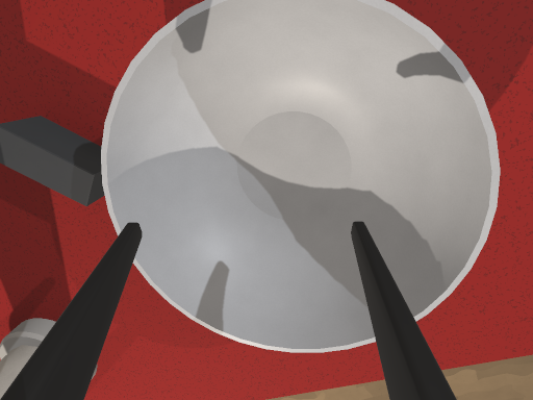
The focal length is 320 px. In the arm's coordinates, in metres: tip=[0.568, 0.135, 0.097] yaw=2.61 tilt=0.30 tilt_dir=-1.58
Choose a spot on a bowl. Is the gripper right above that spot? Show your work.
Bowl: at (297, 160)
Spot straight below the gripper: (273, 169)
Gap right in the image ≈ 0.015 m
Gap up in the image ≈ 0.006 m
Image right, in the arm's axes = (cos(yaw), sin(yaw)) = (cos(2.61), sin(2.61)) = (-0.862, 0.507)
Image up, in the arm's axes = (-sin(yaw), cos(yaw)) = (-0.507, -0.862)
Move = gap right × image right + gap up × image up = 0.015 × (-0.862, 0.507) + 0.006 × (-0.507, -0.862) = (-0.016, 0.002) m
Target = tip + move = (0.568, 0.135) + (-0.016, 0.002) = (0.552, 0.137) m
Length of the move = √((-0.016)² + 0.002²) = 0.016 m
Lined up (within 0.02 m)? 0.016 < 0.02, so yes
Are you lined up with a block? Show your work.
Block: at (53, 157)
Spot straight below the gripper: (273, 169)
Gap right in the image ≈ -0.130 m
Gap up in the image ≈ 0.010 m
Image right, in the arm's axes = (cos(yaw), sin(yaw)) = (cos(2.61), sin(2.61)) = (-0.862, 0.507)
Image up, in the arm's axes = (-sin(yaw), cos(yaw)) = (-0.507, -0.862)
Move = gap right × image right + gap up × image up = -0.130 × (-0.862, 0.507) + 0.010 × (-0.507, -0.862) = (0.107, -0.075) m
Target = tip + move = (0.568, 0.135) + (0.107, -0.075) = (0.675, 0.060) m
Length of the move = √(0.107² + (-0.075)²) = 0.131 m
Lined up (within 0.02 m)? 0.131 ≥ 0.02, so no
